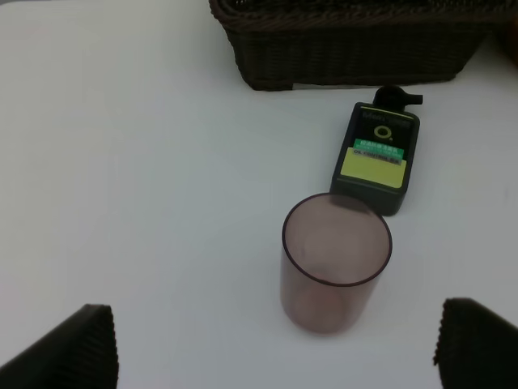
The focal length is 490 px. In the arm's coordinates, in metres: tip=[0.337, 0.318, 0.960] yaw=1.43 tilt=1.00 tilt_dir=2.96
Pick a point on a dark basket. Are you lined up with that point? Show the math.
Dark basket: at (288, 42)
Where the gripper would land if lowered straight down: below the picture
Offset right in the picture ≈ 0.035 m
Offset up in the picture ≈ 0.345 m
Picture right, in the arm's axes = (cos(yaw), sin(yaw)) = (cos(1.43), sin(1.43)) = (0.140, 0.990)
Picture up, in the arm's axes = (-sin(yaw), cos(yaw)) = (-0.990, 0.140)
Move = offset right * picture right + offset up * picture up = 0.035 * (0.140, 0.990) + 0.345 * (-0.990, 0.140) = (-0.337, 0.083) m
New position = tip + move = (0.337, 0.318) + (-0.337, 0.083) = (0.000, 0.401) m
Distance to move = sqrt((-0.337)^2 + 0.083^2) = 0.347 m
Lined up (within 0.02 m)? 0.347 >= 0.02, so no
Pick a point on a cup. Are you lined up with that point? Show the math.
Cup: at (337, 241)
Where the gripper would land if lowered straight down: below the picture
Offset right in the picture ≈ 0.064 m
Offset up in the picture ≈ 0.132 m
Picture right, in the arm's axes = (cos(yaw), sin(yaw)) = (cos(1.43), sin(1.43)) = (0.140, 0.990)
Picture up, in the arm's axes = (-sin(yaw), cos(yaw)) = (-0.990, 0.140)
Move = offset right * picture right + offset up * picture up = 0.064 * (0.140, 0.990) + 0.132 * (-0.990, 0.140) = (-0.122, 0.082) m
New position = tip + move = (0.337, 0.318) + (-0.122, 0.082) = (0.215, 0.400) m
Distance to move = sqrt((-0.122)^2 + 0.082^2) = 0.147 m
Lined up (within 0.02 m)? 0.147 >= 0.02, so no
